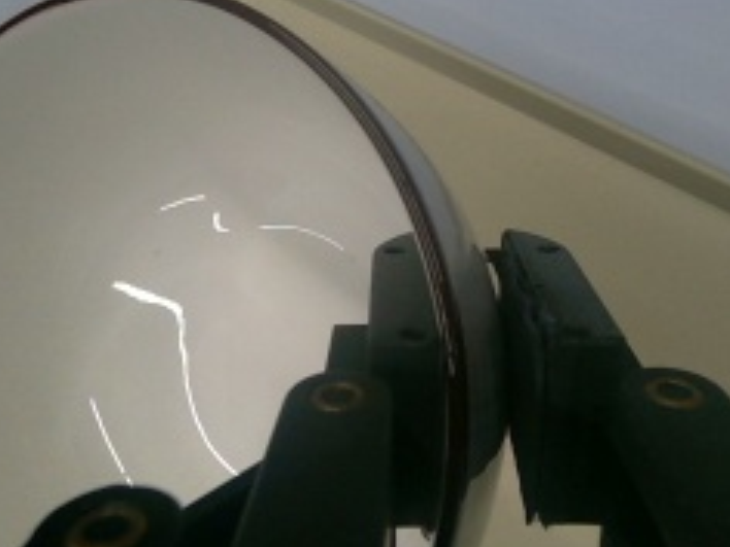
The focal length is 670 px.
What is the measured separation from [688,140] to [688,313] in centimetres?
6.3

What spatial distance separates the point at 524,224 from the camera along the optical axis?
25.1 centimetres

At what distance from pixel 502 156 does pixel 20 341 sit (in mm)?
177

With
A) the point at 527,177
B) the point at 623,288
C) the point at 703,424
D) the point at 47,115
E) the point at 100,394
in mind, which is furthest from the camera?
the point at 527,177

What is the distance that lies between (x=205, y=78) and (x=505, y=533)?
18.8 centimetres

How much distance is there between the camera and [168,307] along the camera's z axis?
154mm

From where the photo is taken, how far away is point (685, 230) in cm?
22.4

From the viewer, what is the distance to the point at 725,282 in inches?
8.51

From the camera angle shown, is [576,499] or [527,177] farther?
[527,177]

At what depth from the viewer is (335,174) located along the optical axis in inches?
4.63

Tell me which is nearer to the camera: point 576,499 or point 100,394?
point 576,499

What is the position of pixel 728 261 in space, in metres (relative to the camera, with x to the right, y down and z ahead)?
(0.121, -0.004, 0.217)

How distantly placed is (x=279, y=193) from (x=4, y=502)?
9.1 cm

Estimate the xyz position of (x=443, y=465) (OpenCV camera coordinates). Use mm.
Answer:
(8, 20, 71)

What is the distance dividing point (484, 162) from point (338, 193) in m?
0.15

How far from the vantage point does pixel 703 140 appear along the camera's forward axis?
229mm

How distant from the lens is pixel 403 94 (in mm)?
283

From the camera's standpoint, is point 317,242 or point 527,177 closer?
point 317,242

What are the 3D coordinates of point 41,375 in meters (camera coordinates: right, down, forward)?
(-0.074, 0.023, 0.161)

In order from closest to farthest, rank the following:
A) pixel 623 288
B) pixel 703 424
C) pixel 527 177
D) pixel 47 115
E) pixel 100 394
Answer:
pixel 703 424
pixel 47 115
pixel 100 394
pixel 623 288
pixel 527 177

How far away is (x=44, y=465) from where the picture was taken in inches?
6.33

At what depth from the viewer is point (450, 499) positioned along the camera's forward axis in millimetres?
71

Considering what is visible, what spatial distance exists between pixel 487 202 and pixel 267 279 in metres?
0.14
